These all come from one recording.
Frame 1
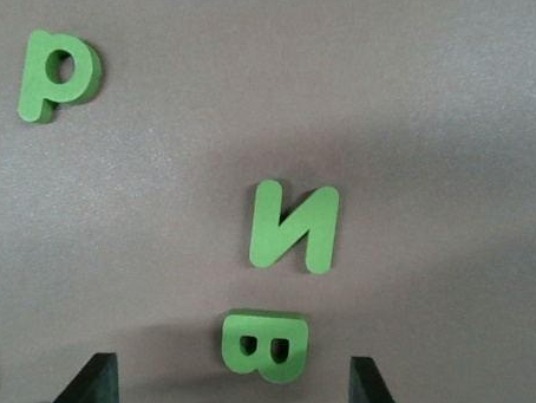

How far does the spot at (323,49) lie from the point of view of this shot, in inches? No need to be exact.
About 7 inches.

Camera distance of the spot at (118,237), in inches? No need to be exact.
About 7 inches.

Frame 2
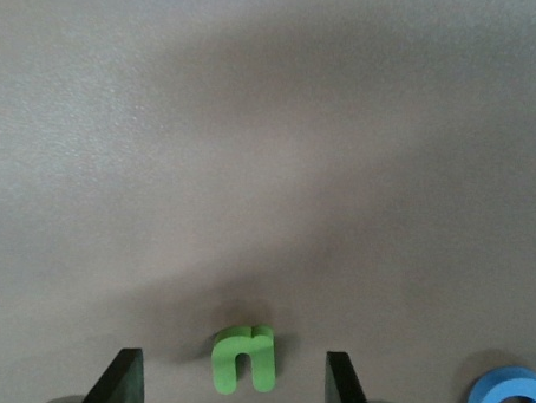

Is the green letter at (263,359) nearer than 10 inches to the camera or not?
Yes.

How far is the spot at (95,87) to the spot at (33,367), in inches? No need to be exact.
About 4 inches.

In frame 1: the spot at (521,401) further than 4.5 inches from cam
Yes.

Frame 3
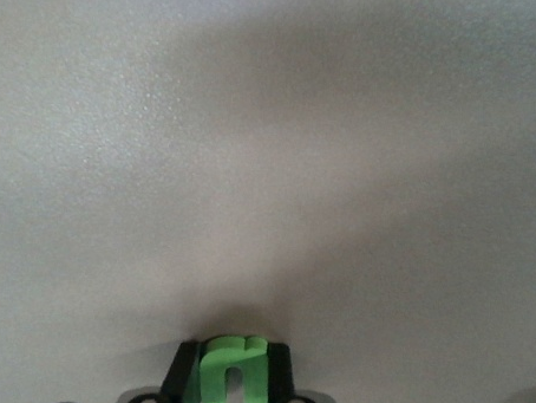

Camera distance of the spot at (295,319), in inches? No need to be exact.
About 6 inches.

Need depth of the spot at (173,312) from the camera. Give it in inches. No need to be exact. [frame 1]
About 7 inches.

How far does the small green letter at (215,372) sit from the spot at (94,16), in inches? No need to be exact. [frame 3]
About 5 inches.

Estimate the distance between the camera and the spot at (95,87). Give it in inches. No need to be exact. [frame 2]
About 6 inches.

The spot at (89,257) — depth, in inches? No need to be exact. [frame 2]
About 7 inches.

